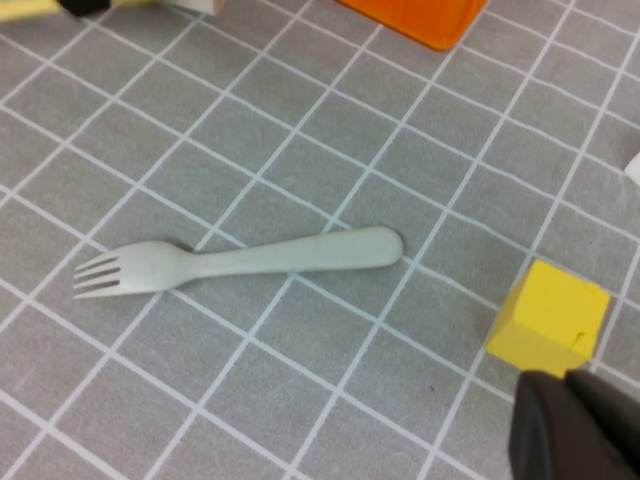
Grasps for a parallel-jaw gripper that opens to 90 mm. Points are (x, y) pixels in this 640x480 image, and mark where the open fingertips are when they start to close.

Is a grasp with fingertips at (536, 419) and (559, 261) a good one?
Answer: Yes

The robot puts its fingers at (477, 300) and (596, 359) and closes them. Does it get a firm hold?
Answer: Yes

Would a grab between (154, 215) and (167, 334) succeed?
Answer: Yes

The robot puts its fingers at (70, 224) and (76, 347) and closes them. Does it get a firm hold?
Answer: No

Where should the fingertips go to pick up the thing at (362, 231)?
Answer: [[158, 222], [182, 318]]

